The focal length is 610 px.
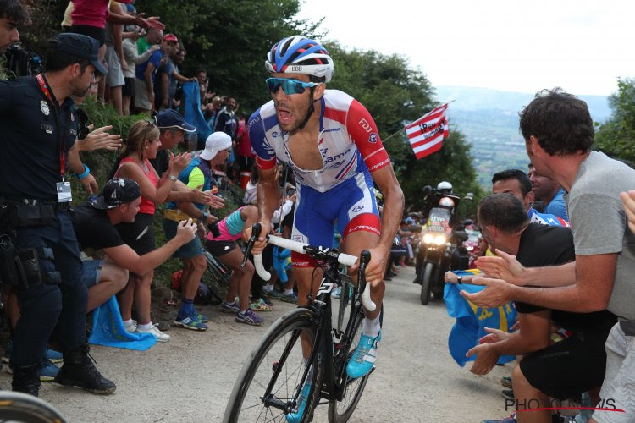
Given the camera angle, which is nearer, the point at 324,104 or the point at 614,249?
the point at 614,249

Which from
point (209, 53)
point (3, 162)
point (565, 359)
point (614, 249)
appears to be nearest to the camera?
point (614, 249)

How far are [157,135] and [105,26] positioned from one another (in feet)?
10.8

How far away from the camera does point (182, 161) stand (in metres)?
6.43

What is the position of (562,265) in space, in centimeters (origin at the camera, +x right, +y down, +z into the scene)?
(134, 29, 336)

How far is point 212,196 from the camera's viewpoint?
266 inches

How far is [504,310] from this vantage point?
18.9ft

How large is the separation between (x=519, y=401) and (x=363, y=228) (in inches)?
60.6

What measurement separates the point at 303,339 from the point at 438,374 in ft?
11.2

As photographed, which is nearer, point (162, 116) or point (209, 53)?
point (162, 116)

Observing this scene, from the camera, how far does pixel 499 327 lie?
577cm

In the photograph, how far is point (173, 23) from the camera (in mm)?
14516

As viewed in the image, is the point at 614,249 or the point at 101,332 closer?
the point at 614,249

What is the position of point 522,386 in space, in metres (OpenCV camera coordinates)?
(1.14, 0.97, 3.40)

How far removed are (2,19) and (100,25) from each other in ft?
13.8

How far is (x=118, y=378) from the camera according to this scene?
517 centimetres

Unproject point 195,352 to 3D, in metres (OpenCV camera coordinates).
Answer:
(-1.25, 1.44, 6.27)

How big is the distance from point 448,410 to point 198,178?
4032mm

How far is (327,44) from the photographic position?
4572 centimetres

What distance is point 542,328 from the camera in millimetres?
3486

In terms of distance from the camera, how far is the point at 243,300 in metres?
7.92

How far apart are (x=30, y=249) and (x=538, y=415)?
10.4 ft

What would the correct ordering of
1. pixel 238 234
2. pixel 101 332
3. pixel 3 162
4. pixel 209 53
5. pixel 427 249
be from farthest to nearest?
pixel 209 53
pixel 427 249
pixel 238 234
pixel 101 332
pixel 3 162
